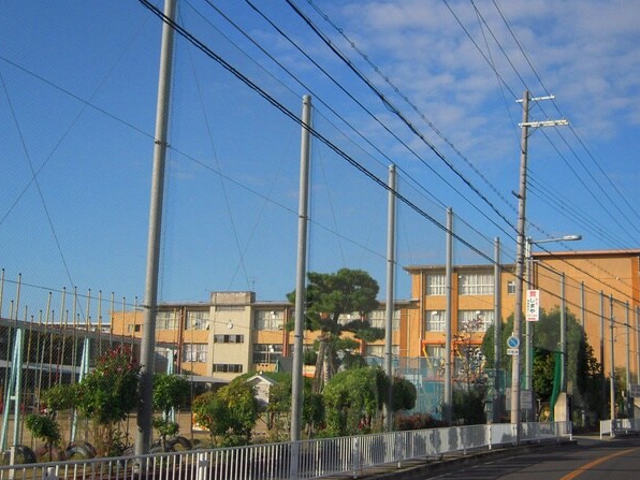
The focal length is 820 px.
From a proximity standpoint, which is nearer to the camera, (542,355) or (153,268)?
(153,268)

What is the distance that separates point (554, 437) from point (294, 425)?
22012 millimetres

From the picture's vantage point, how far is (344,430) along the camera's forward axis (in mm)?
22225

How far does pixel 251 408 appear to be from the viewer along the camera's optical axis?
17971 mm

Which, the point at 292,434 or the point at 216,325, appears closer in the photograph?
the point at 292,434

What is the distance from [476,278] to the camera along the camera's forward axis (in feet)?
181

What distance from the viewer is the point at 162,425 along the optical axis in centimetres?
1772

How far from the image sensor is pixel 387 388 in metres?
23.5

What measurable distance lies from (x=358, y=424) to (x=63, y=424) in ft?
28.6

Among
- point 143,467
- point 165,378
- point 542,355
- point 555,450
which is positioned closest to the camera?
point 143,467

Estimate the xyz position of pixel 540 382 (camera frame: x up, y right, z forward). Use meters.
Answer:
(-9.37, 14.47, 53.75)

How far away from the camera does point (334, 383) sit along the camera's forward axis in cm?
2237

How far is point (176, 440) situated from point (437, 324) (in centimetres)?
5029

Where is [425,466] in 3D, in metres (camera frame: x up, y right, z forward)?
(-5.53, 2.58, 19.96)

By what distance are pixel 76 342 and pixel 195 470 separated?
7.71 meters

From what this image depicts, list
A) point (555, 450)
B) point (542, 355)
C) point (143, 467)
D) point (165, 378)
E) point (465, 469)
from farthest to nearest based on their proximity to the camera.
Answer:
point (542, 355)
point (555, 450)
point (465, 469)
point (165, 378)
point (143, 467)

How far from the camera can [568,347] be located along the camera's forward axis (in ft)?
182

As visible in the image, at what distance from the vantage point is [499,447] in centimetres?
2878

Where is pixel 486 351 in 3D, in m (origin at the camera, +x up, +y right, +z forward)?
(-7.60, 11.36, 55.77)

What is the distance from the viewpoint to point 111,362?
46.4ft

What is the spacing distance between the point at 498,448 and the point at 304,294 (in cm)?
1293

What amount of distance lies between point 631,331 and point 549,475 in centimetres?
5586

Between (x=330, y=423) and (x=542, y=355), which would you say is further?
(x=542, y=355)
